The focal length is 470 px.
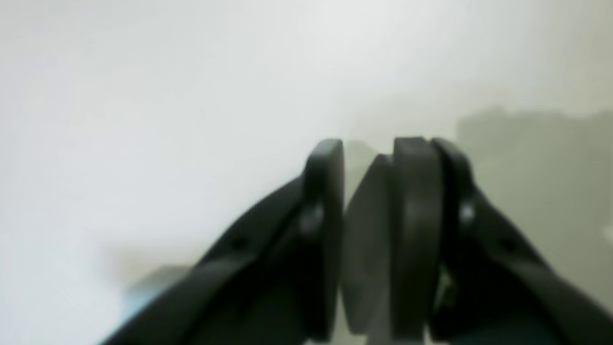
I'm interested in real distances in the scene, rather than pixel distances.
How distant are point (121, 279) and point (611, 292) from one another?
143 millimetres

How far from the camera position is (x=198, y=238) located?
0.126m

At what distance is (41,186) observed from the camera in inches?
4.91

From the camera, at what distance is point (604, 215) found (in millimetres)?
130

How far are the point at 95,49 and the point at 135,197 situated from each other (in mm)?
36

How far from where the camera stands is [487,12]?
0.126 m

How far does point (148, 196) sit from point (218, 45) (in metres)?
0.042

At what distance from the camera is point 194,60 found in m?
0.124

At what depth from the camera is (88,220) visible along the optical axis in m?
0.126

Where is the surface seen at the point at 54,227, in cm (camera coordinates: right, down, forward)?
(-6.0, 1.4, 12.5)

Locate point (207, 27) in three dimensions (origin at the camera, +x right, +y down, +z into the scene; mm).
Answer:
(-23, -35, 124)

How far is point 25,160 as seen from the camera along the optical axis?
0.408 feet

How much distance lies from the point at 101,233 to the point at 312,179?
0.063m

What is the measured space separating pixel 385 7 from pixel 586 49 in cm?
6.1

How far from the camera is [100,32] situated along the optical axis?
12.3cm

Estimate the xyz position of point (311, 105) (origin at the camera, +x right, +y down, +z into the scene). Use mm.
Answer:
(2, -17, 126)

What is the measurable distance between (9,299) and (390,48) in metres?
0.115

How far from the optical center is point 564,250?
13.0 cm
